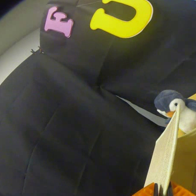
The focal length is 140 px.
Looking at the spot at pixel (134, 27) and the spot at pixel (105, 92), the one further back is the spot at pixel (105, 92).
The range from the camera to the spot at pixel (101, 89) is 120.6 centimeters.
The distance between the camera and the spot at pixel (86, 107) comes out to 110.5 centimeters.
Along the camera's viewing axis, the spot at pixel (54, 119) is 102.3 centimeters out.
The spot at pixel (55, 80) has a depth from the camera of 119.8 centimeters.
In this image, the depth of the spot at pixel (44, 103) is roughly 108.0 centimeters.
